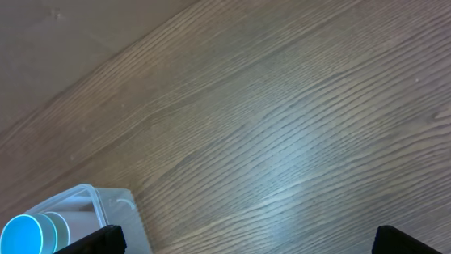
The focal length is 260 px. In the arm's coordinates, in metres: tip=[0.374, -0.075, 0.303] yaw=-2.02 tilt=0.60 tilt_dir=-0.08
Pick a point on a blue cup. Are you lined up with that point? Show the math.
Blue cup: at (29, 234)
Where the gripper would land if lowered vertically: (295, 192)
Offset right in the picture: about -0.360 m
Offset up in the picture: about -0.058 m
Picture right, in the arm's axes = (cos(yaw), sin(yaw)) = (cos(-2.02), sin(-2.02)) = (-0.434, -0.901)
Picture up, in the arm's axes = (-sin(yaw), cos(yaw)) = (0.901, -0.434)
Move = offset right * picture right + offset up * picture up = -0.360 * (-0.434, -0.901) + (-0.058) * (0.901, -0.434) = (0.104, 0.350) m
Goal = tip + move = (0.374, -0.075) + (0.104, 0.350) = (0.478, 0.275) m
Distance to move = sqrt(0.104^2 + 0.350^2) = 0.365 m
Lined up (within 0.02 m)? 0.365 >= 0.02, so no
